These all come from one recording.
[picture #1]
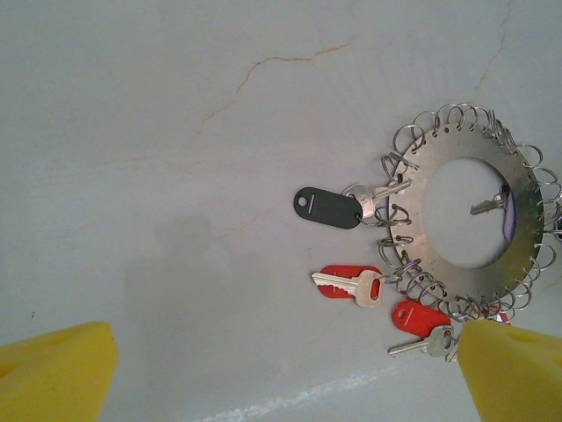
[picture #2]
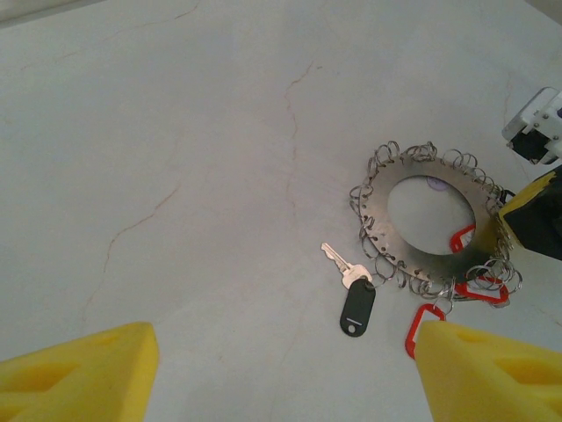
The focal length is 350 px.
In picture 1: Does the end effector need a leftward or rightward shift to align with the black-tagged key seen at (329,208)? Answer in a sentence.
For alignment with the black-tagged key seen at (329,208), the direction of travel is right.
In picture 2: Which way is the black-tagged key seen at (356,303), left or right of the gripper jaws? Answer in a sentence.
Measured against the claw, the black-tagged key seen at (356,303) lies right.
